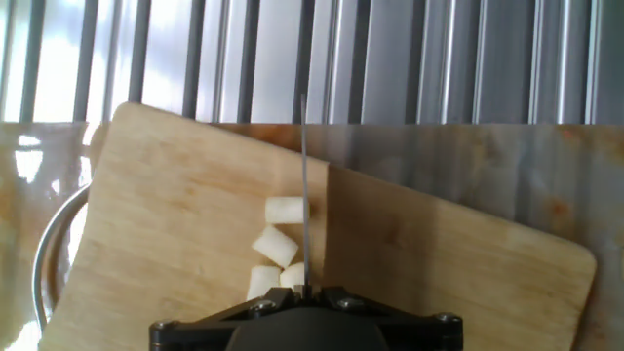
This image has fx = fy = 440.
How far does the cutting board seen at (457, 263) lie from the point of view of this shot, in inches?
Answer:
Somewhere near 11 inches.
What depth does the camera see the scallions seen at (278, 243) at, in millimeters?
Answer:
That's 281 millimeters.
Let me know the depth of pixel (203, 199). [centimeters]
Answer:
Estimated at 30 centimeters.
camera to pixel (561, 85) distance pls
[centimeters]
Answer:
Roughly 31 centimeters.
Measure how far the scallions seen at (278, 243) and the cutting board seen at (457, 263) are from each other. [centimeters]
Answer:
Estimated: 12 centimeters.
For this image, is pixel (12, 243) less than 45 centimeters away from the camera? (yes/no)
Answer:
Yes.
